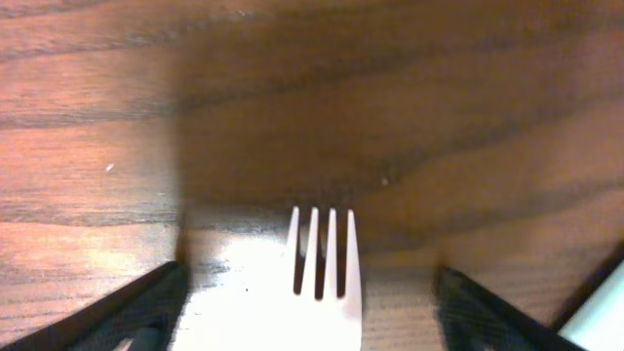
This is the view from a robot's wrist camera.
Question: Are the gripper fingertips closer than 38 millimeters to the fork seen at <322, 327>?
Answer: yes

